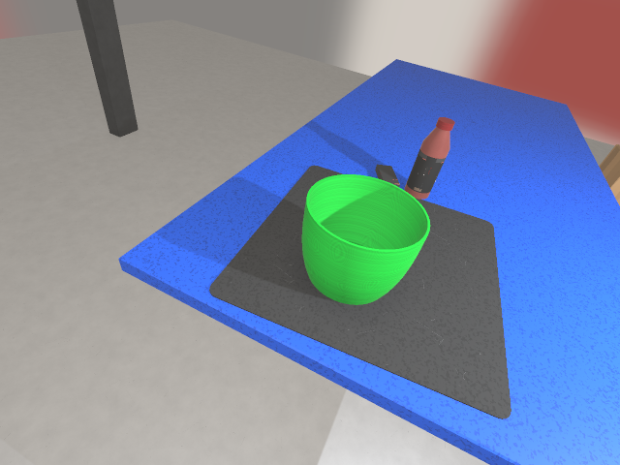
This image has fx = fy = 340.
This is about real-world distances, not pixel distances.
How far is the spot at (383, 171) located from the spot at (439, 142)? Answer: 13.8 cm
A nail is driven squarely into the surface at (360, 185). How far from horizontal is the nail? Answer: 1 deg
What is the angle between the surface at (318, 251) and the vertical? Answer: 3 deg
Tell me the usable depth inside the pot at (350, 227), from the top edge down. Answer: 11.3 cm
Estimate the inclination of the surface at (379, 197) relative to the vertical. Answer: 1 deg
